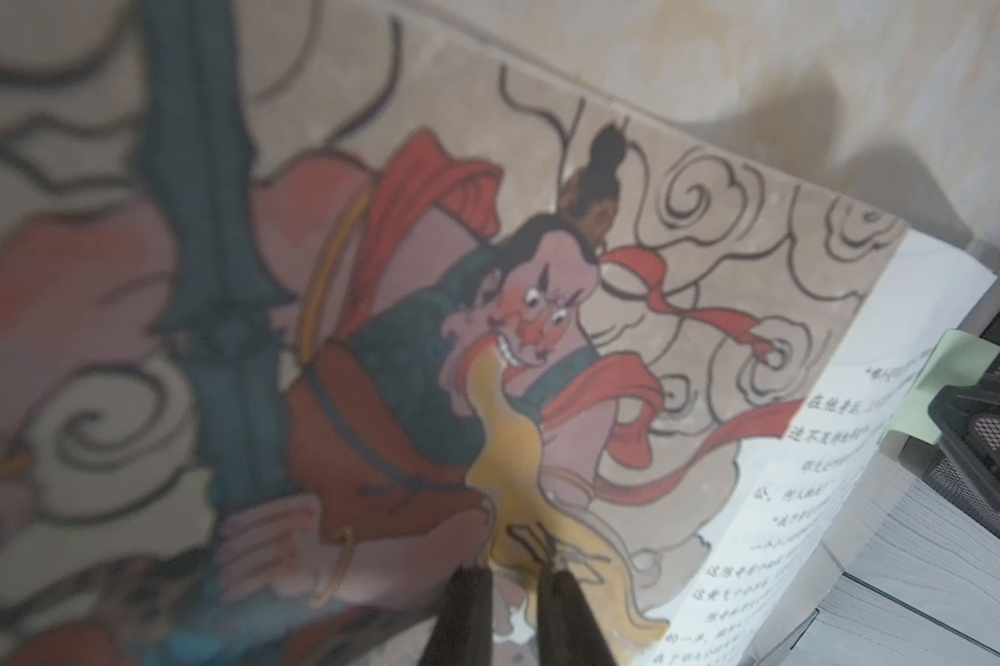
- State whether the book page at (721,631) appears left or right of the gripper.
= right
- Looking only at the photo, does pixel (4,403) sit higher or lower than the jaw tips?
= higher
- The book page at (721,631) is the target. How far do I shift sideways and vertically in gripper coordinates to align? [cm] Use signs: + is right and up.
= (7.1, -7.1)
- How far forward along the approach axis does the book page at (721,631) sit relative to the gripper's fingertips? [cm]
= 3.2
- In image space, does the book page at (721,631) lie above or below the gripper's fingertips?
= below
